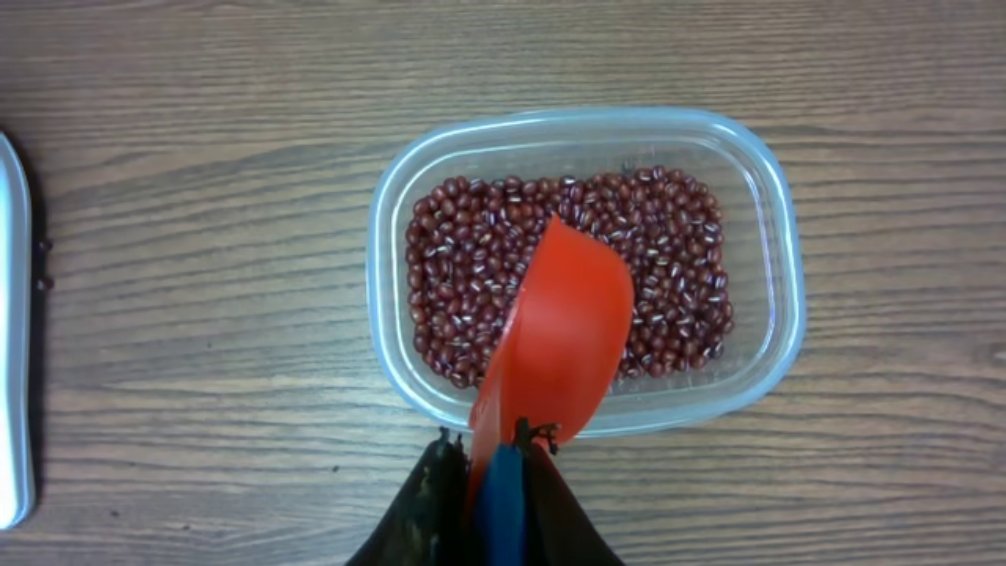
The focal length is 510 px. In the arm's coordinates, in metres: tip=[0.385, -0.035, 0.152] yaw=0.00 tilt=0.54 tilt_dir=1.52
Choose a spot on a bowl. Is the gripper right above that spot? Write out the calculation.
Bowl: at (582, 142)
Where the gripper would land: (490, 386)
Gap right in the picture ~ 0.034 m
Gap up in the picture ~ 0.099 m
Picture right, in the arm's axes = (cos(yaw), sin(yaw)) = (cos(0.00), sin(0.00)) = (1.000, 0.000)
Picture up, in the arm's axes = (-sin(yaw), cos(yaw)) = (0.000, 1.000)
Move = gap right * picture right + gap up * picture up = 0.034 * (1.000, 0.000) + 0.099 * (0.000, 1.000) = (0.034, 0.099) m
Goal = tip + move = (0.385, -0.035) + (0.034, 0.099) = (0.419, 0.064) m
Distance to move = sqrt(0.034**2 + 0.099**2) = 0.105 m
Lined up (within 0.02 m)? 0.105 >= 0.02, so no
